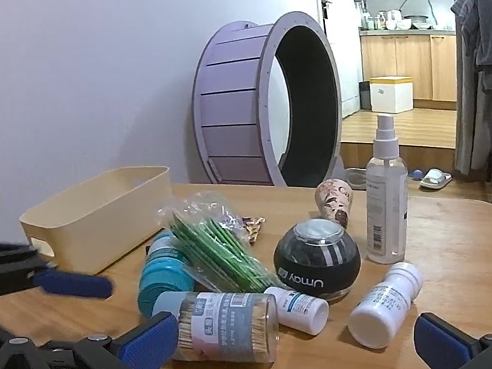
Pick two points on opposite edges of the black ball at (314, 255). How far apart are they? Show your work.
Real span ≈ 6.9 cm
Opposite edges: (278, 243), (359, 272)
Apparent span = √((359 - 278)² + (272 - 243)²) = 86 px
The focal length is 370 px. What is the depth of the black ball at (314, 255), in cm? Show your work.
Depth = focal length × real span / apparent span = 370 × 6.9 / 86 = 29.7 cm
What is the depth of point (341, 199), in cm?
41.3
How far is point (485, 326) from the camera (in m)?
0.24
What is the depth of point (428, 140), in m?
2.14
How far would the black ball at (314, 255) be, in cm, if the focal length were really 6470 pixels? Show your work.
Depth = focal length × real span / apparent span = 6470 × 6.9 / 86 = 519.1 cm
